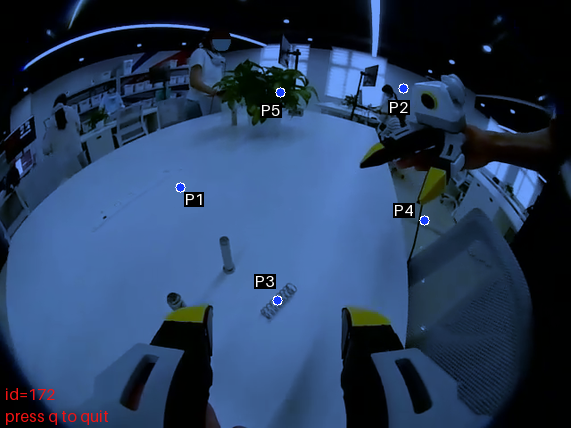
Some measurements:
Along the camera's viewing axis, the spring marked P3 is 8 in out.
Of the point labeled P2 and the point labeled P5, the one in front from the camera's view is the point labeled P5.
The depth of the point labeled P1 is 15 in.
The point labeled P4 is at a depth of 72 in.
